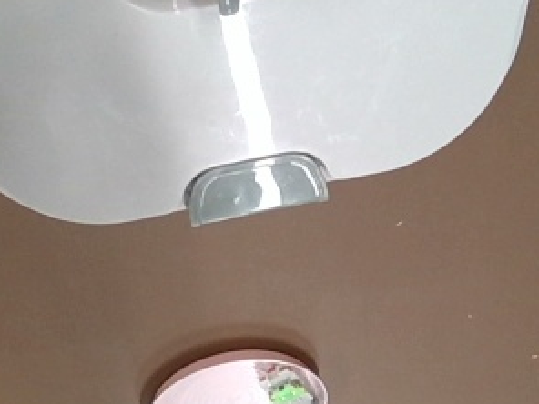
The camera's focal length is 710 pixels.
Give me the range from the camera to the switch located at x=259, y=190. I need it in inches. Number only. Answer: 12.4
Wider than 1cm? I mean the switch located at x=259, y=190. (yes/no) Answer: Yes.
